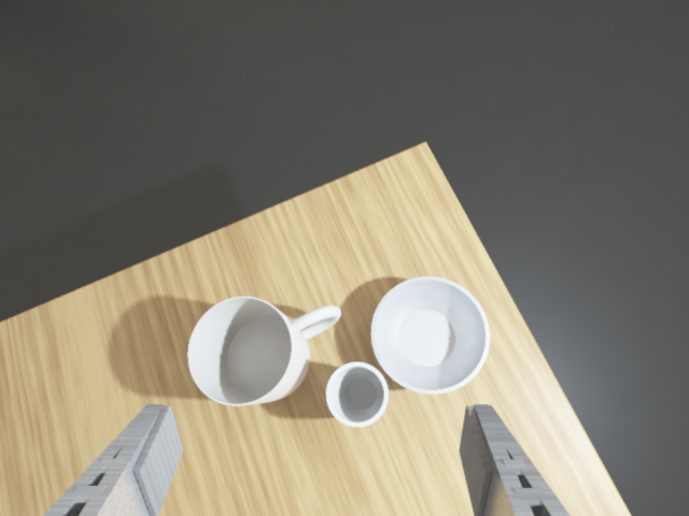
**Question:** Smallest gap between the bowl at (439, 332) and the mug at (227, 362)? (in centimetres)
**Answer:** 2.8

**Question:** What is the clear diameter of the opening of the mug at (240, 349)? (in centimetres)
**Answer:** 8.1

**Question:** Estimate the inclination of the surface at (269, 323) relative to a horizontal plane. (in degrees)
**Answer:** 1

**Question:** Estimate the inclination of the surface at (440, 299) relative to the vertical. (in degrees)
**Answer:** 38

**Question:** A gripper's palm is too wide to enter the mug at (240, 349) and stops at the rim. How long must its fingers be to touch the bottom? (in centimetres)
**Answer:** 8.1

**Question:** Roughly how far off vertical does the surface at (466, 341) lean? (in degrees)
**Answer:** 41

